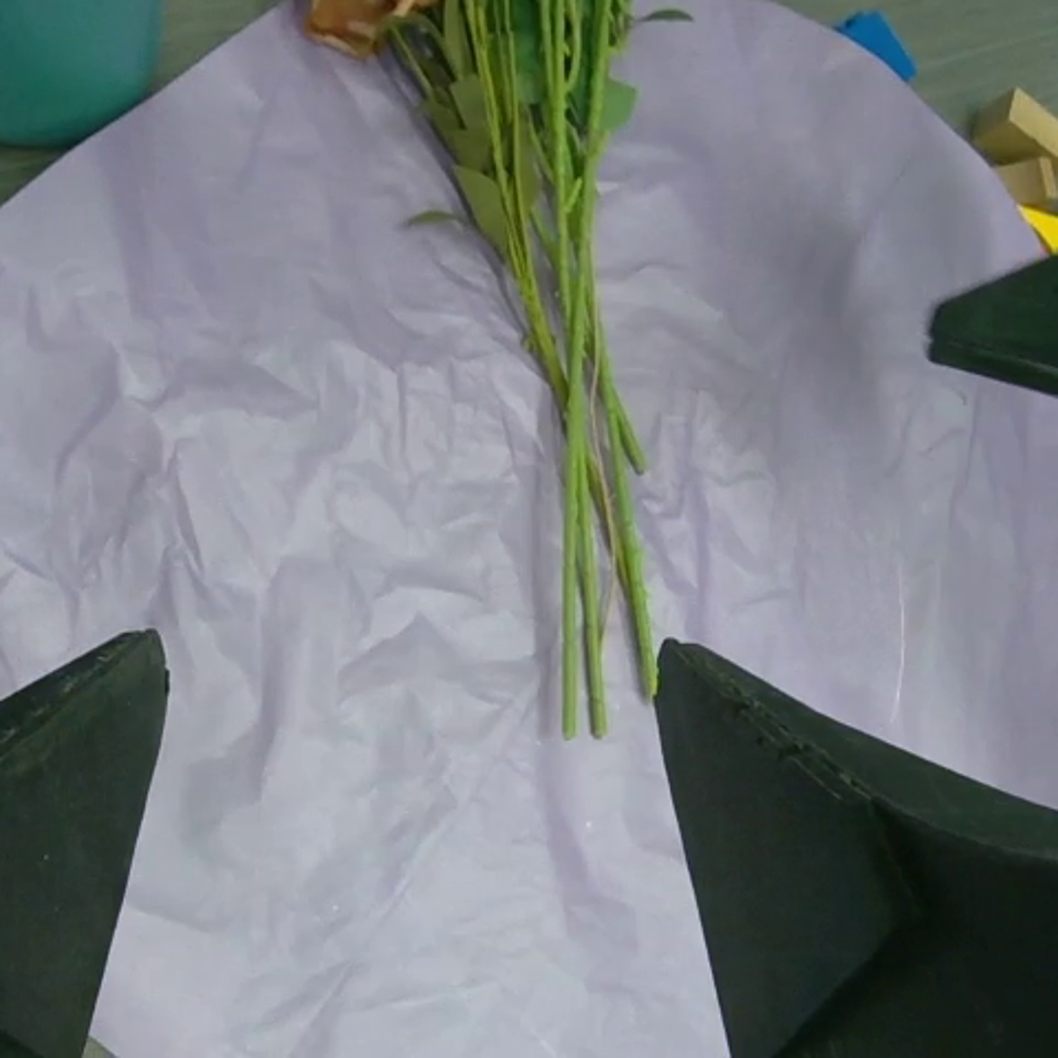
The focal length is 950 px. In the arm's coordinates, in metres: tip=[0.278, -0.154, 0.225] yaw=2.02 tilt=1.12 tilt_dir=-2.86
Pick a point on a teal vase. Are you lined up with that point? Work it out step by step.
Teal vase: at (23, 67)
Where the gripper would land, going straight down: (221, 706)
Offset right in the image ≈ -0.081 m
Offset up in the image ≈ 0.202 m
Image right, in the arm's axes = (cos(yaw), sin(yaw)) = (cos(2.02), sin(2.02)) = (-0.434, 0.901)
Image up, in the arm's axes = (-sin(yaw), cos(yaw)) = (-0.901, -0.434)
Move = offset right * image right + offset up * image up = -0.081 * (-0.434, 0.901) + 0.202 * (-0.901, -0.434) = (-0.147, -0.161) m
Target = tip + move = (0.278, -0.154) + (-0.147, -0.161) = (0.131, -0.315) m
Length of the move = sqrt((-0.147)^2 + (-0.161)^2) = 0.218 m
Lined up (within 0.02 m)? 0.218 >= 0.02, so no
